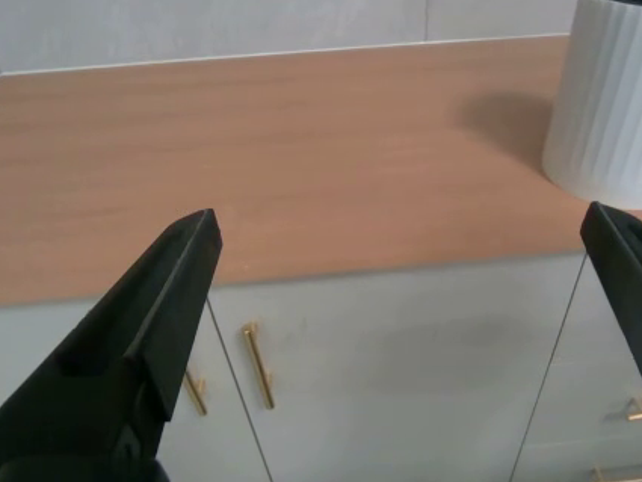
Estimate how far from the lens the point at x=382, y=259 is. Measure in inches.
Depth: 17.7 inches.
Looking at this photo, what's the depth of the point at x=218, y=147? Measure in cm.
Somewhere near 64.0 centimetres.
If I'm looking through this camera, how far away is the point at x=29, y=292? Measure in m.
The depth is 0.467 metres.
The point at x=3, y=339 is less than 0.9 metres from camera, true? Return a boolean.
True
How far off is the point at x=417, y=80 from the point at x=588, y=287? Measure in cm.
41.8 centimetres
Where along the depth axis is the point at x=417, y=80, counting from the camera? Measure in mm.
About 751 millimetres.
